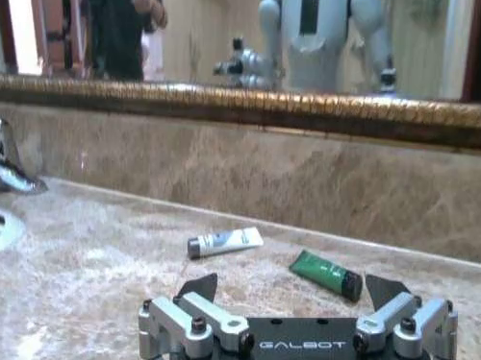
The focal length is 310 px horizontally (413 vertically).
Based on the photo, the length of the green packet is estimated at 9.0 cm.
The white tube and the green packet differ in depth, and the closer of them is the green packet.
